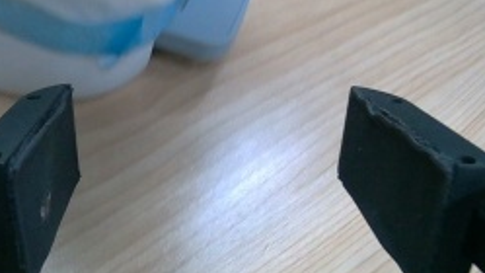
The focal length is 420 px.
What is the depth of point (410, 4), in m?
0.296
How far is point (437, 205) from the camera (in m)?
0.073
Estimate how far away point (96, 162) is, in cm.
17.9
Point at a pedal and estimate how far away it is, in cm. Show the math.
Pixel: (209, 8)
Edges: (188, 0), (237, 31)
Size in the image = √((237 - 188)² + (31 - 0)²) = 58 px
Physical size ≈ 2.9 cm
Distance = focal length × physical size / size in the image = 420 × 2.9 / 58 = 21.0 cm
